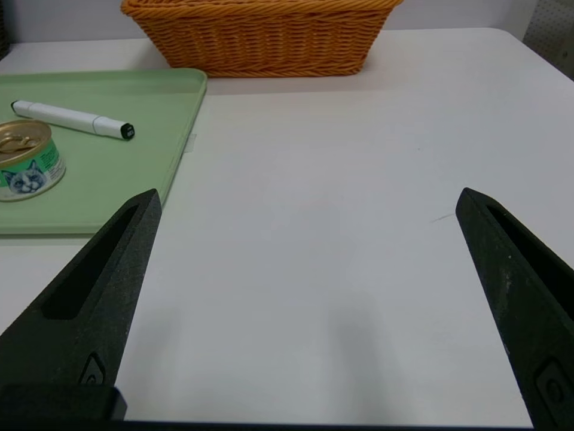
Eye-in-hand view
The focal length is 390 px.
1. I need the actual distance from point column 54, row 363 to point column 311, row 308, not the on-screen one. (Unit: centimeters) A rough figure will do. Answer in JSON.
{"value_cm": 17}
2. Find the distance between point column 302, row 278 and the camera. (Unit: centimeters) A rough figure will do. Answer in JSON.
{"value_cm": 24}
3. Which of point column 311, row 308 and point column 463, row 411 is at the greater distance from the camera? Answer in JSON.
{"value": "point column 311, row 308"}
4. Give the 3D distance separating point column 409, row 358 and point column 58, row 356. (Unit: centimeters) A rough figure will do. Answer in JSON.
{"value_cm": 17}
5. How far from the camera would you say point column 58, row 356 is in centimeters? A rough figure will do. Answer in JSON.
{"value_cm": 6}
